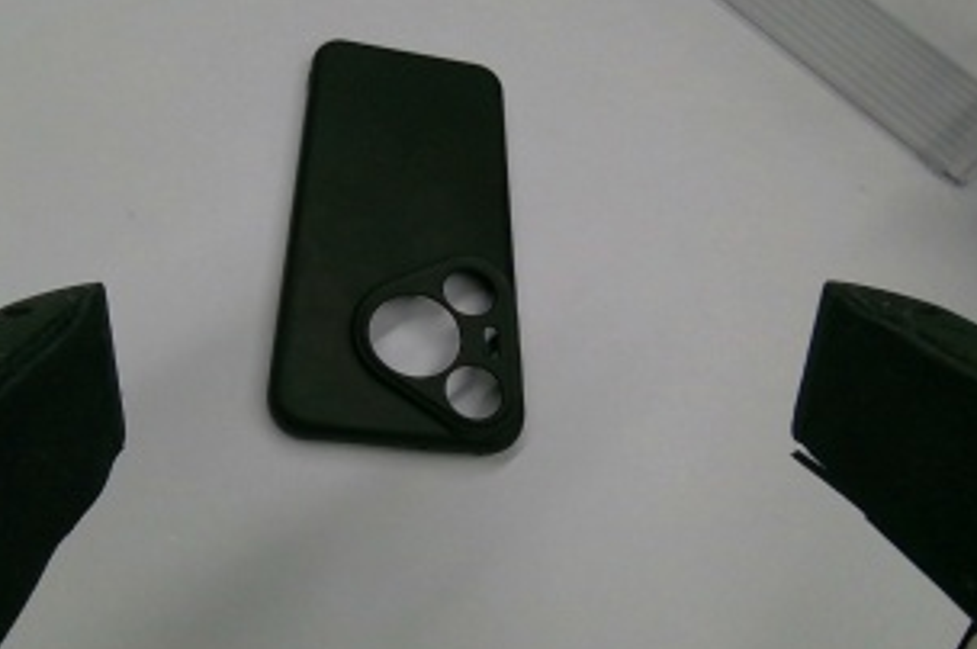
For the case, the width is 75 millimeters.
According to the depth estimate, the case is 238 millimeters from the camera.
